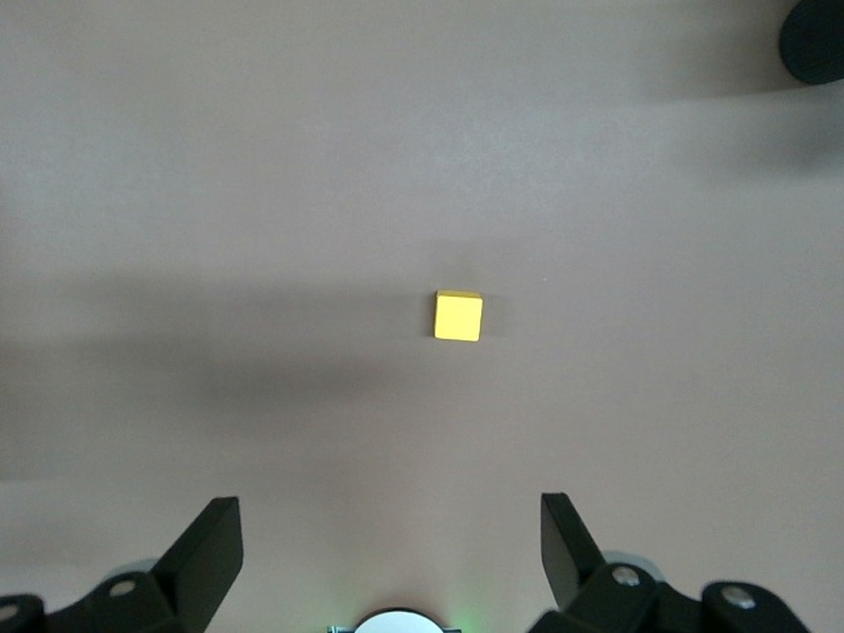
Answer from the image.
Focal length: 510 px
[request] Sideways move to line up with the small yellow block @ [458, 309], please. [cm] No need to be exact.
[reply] 5 centimeters right or so.
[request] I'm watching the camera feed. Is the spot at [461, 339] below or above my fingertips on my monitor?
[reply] In the picture, the spot at [461, 339] is above the fingertips.
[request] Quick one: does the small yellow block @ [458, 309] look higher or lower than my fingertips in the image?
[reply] The small yellow block @ [458, 309] is higher in the image.
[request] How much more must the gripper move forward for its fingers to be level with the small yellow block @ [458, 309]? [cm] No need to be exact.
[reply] Still 41 centimeters.
